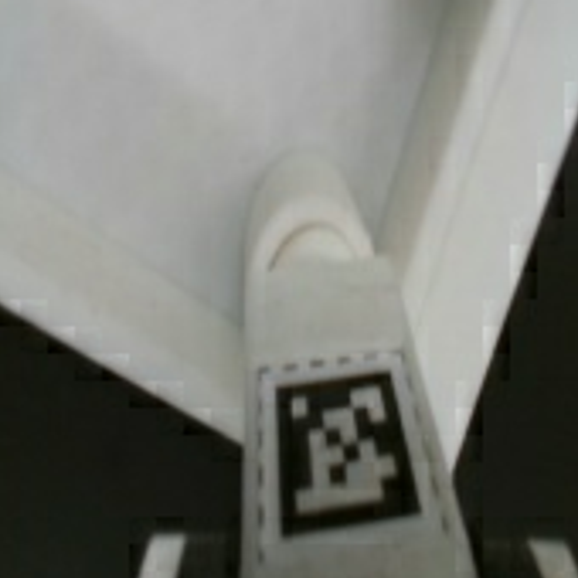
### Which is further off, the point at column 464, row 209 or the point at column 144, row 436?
point at column 144, row 436

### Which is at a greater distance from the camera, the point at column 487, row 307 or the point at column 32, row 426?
point at column 32, row 426

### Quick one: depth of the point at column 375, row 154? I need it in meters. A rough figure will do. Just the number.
0.15

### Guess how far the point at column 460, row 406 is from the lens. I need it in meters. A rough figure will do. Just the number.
0.14

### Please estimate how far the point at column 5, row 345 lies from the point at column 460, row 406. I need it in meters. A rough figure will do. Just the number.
0.13

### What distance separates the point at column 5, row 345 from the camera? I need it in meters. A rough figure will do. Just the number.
0.16

